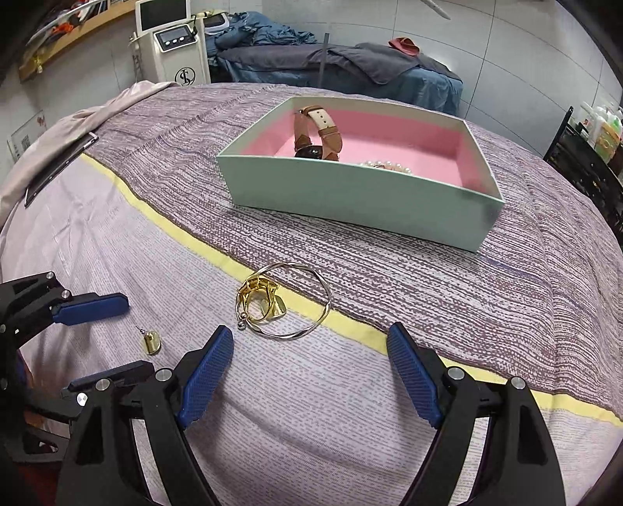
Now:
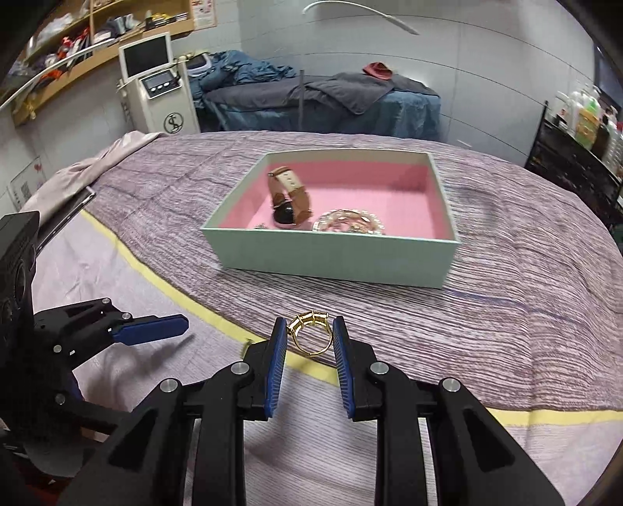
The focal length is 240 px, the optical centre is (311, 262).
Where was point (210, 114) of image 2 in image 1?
[223, 72]
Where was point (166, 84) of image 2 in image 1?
[182, 38]
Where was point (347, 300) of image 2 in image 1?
[379, 249]
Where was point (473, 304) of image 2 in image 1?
[505, 275]
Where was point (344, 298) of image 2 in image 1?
[375, 247]
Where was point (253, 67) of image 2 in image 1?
[273, 30]
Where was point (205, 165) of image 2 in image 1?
[219, 109]
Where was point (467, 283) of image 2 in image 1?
[499, 252]
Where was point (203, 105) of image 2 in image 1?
[217, 63]
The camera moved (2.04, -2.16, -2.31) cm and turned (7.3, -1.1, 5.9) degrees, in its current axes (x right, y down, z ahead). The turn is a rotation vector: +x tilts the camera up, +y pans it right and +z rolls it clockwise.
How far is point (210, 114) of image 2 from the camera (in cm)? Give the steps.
In image 1: (223, 72)
Lens distortion: too large to triangulate
Depth by eye ≈ 143.2 cm
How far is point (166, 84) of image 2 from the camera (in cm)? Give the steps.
In image 1: (182, 38)
Lens distortion: too large to triangulate
Depth by eye ≈ 89.9 cm
